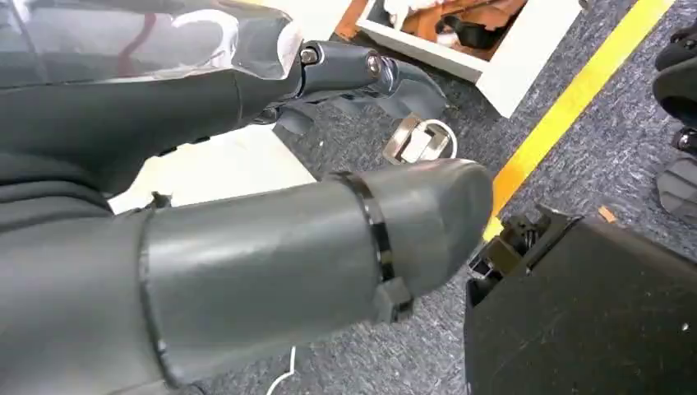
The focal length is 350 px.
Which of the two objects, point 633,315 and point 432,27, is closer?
point 633,315

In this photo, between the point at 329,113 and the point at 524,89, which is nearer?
the point at 524,89

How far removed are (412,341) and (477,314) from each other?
526 millimetres

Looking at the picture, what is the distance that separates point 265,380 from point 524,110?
2.740 ft

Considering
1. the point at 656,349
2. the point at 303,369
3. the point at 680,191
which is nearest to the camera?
the point at 656,349

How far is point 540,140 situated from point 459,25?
25.4 cm

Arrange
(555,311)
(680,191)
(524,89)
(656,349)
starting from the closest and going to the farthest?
(656,349) → (555,311) → (680,191) → (524,89)

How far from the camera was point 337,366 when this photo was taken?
2.503 ft

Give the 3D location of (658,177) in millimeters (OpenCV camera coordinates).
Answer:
(432, -31, 493)

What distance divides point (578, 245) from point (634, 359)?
6.8 cm

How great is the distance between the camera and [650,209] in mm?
500

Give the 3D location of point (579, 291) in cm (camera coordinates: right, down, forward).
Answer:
(8.3, 3.4, 12.9)

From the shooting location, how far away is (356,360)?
0.74 metres

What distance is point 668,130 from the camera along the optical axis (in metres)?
0.50

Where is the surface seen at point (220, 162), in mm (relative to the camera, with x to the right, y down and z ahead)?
(-304, -84, 805)

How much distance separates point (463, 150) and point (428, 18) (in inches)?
10.48

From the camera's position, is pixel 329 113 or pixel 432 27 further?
pixel 329 113

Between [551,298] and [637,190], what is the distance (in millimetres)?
503

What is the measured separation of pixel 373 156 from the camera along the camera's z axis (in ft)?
2.57

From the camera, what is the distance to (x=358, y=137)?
32.06 inches

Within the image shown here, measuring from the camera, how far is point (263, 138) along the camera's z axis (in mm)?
941

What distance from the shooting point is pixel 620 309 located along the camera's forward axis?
107 millimetres

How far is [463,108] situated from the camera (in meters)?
0.68
